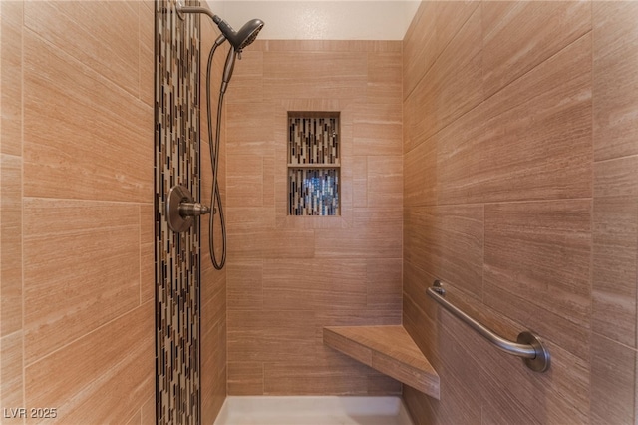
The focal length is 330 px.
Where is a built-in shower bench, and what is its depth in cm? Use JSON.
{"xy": [386, 353], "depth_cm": 144.8}
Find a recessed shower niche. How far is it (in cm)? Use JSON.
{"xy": [313, 164], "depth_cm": 174.3}
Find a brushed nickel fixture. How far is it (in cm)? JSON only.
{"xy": [516, 348], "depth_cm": 83.0}
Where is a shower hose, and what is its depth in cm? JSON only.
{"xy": [214, 167], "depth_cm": 139.4}
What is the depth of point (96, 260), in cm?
86.1
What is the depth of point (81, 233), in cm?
82.1
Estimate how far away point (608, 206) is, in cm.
68.7
